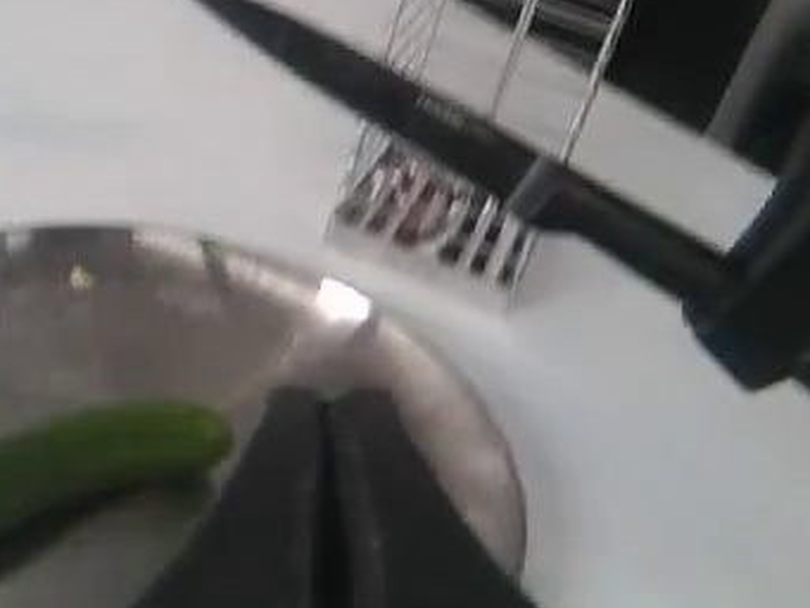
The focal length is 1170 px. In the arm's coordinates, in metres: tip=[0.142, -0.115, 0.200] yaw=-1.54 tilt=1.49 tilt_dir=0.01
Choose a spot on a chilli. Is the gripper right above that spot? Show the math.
Chilli: pixel (20, 483)
Going straight down, the gripper lands: below the image
Gap right in the image ≈ -0.041 m
Gap up in the image ≈ 0.188 m
Image right, in the arm's axes = (cos(yaw), sin(yaw)) = (cos(-1.54), sin(-1.54)) = (0.031, -1.000)
Image up, in the arm's axes = (-sin(yaw), cos(yaw)) = (1.000, 0.031)
Move = gap right × image right + gap up × image up = -0.041 × (0.031, -1.000) + 0.188 × (1.000, 0.031) = (0.187, 0.047) m
Goal = tip + move = (0.142, -0.115) + (0.187, 0.047) = (0.329, -0.068) m
Distance to move = √(0.187² + 0.047²) = 0.193 m
Lined up (within 0.02 m)? 0.193 ≥ 0.02, so no
